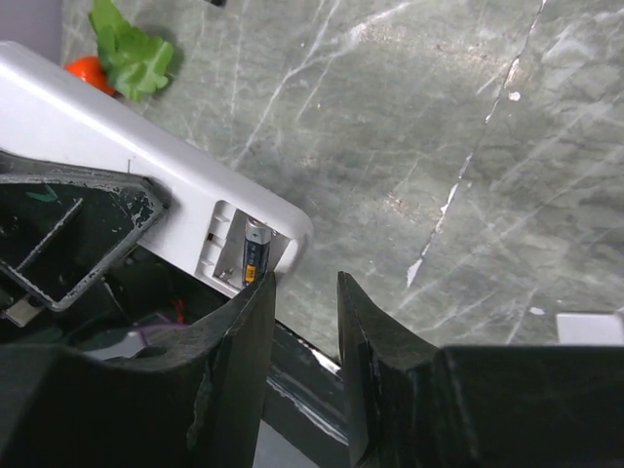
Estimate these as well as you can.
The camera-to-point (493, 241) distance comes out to 26.4 cm.
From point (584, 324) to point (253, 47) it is 32.7 cm.
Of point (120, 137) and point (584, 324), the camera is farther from point (584, 324).
